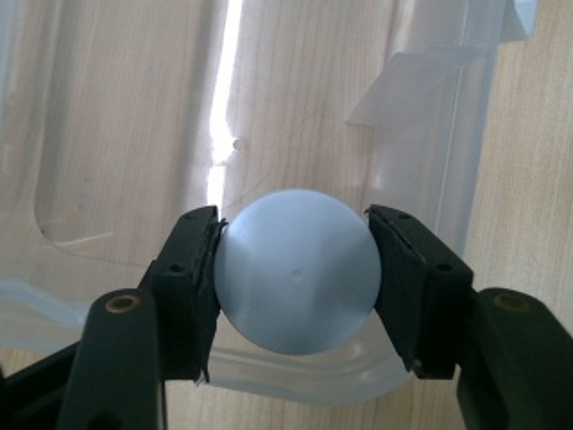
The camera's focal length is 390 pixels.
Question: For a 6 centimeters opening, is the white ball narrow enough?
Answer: yes

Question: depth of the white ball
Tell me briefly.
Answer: Estimated at 8.6 centimeters.

